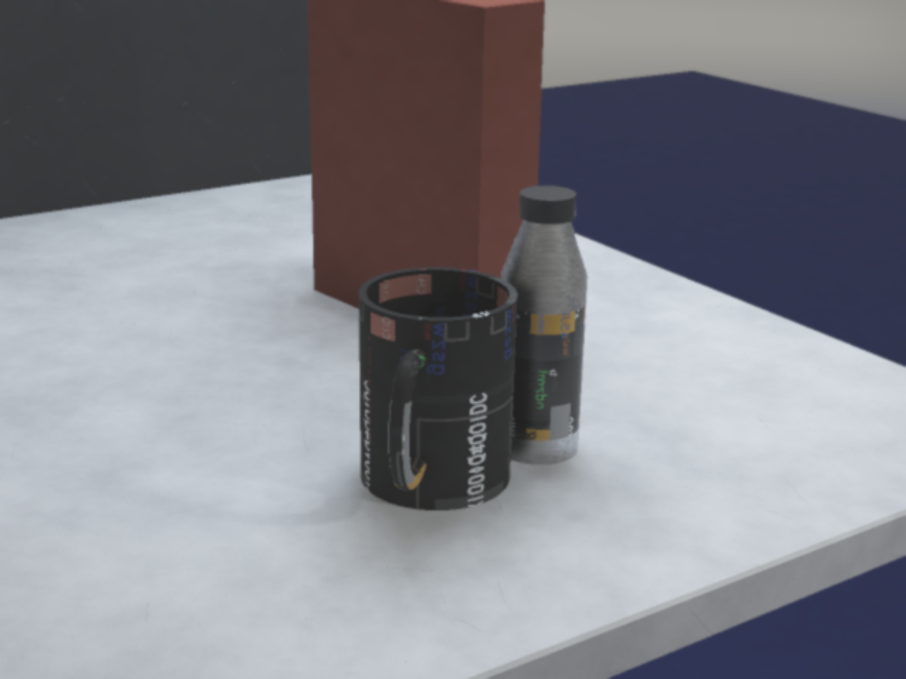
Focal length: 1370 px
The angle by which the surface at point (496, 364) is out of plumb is 0°.
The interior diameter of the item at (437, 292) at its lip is 7.5 cm.
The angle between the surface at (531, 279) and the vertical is 19°.
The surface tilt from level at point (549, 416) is 90°.
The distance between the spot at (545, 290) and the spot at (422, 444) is 10.7 cm.
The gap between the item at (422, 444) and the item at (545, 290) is 0.4 cm.
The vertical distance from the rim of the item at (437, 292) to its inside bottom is 10.4 cm.
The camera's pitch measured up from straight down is 69°.
